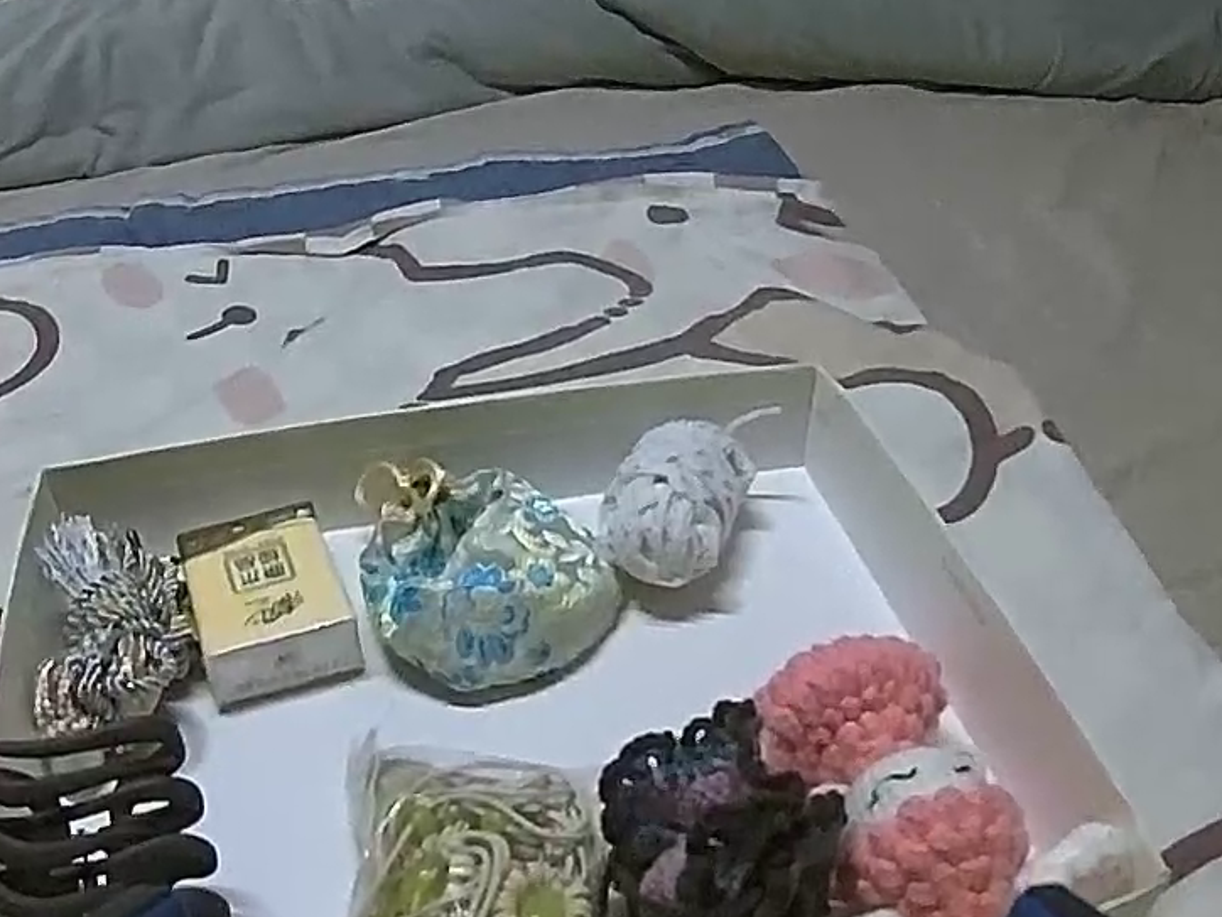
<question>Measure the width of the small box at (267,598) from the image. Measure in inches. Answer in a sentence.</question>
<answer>Edge to edge, the small box at (267,598) spans 2.1 inches.</answer>
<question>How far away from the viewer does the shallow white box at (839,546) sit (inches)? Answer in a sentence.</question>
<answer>From where the picture was taken, the shallow white box at (839,546) is about 19.5 inches away.</answer>
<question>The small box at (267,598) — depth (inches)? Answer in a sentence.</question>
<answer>The camera sees the small box at (267,598) at a depth of 16.6 inches.</answer>
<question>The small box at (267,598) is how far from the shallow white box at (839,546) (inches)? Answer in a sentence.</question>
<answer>The straight-line distance between the shallow white box at (839,546) and the small box at (267,598) is 8.7 inches.</answer>
